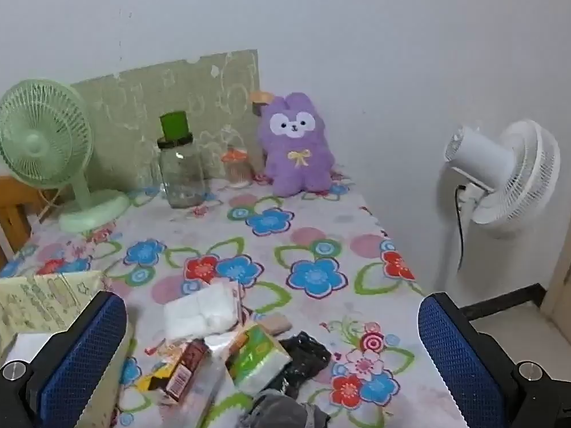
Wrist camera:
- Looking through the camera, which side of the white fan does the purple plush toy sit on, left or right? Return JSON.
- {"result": "left"}
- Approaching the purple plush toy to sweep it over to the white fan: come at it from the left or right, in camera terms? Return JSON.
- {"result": "left"}
